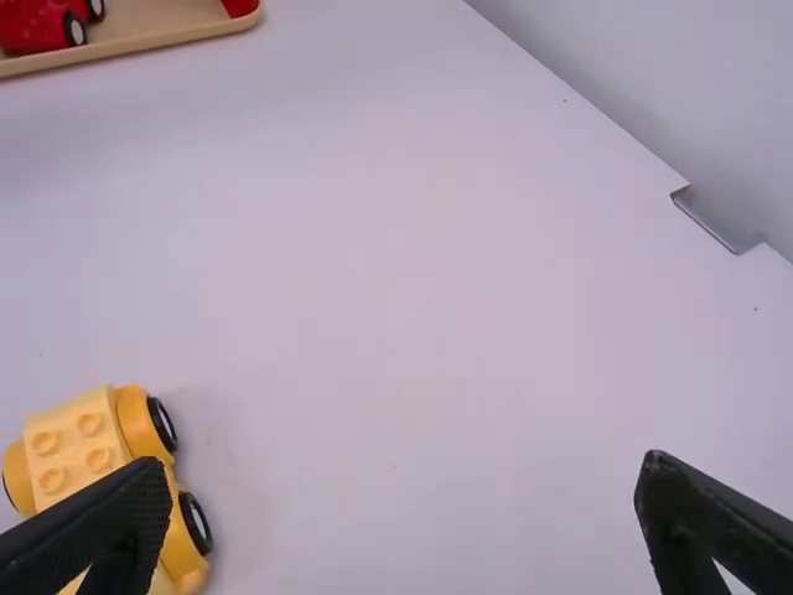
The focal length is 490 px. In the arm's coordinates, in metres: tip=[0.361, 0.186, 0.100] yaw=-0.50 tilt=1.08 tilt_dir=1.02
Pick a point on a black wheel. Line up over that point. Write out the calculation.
Black wheel: pixel (193, 515)
Where the gripper would land: (373, 573)
Offset right in the image ~ -0.075 m
Offset up in the image ~ 0.018 m
Image right, in the arm's axes = (cos(yaw), sin(yaw)) = (cos(-0.50), sin(-0.50)) = (0.878, -0.479)
Image up, in the arm's axes = (-sin(yaw), cos(yaw)) = (0.479, 0.878)
Move = offset right * image right + offset up * image up = -0.075 * (0.878, -0.479) + 0.018 * (0.479, 0.878) = (-0.057, 0.052) m
Target = tip + move = (0.361, 0.186) + (-0.057, 0.052) = (0.304, 0.238) m
Length of the move = sqrt((-0.057)**2 + 0.052**2) = 0.077 m
Lined up before moving (within 0.02 m)? 0.077 >= 0.02, so no
